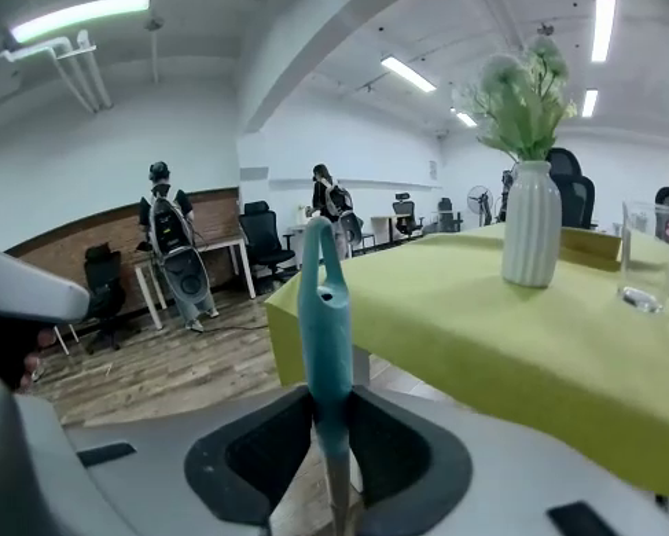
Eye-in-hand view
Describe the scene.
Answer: A gripper holds a teal handle with a hole near its end, in a large white-walled room with a wood-look floor. To the right is a table with a yellow-green cover, holding a vase of pale flowers and a clear glass. Two people wearing backpack-like gear stand near desks and black office chairs in the background.
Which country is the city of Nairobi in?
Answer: Nairobi is in Kenya.
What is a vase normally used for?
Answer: A vase is normally used to hold and display flowers.
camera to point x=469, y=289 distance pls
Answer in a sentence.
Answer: The distance from the camera to point x=469, y=289 comes out to 0.19 m.
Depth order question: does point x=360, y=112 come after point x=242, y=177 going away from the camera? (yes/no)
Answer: yes
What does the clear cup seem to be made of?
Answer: Glass or clear plastic
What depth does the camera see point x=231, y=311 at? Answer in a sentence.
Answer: From the viewpoint of this photo, point x=231, y=311 is 2.07 m away.
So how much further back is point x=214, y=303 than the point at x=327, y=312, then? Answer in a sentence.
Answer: Subtracting the depth of the point at x=327, y=312 from that of point x=214, y=303 gives 2.27 m.
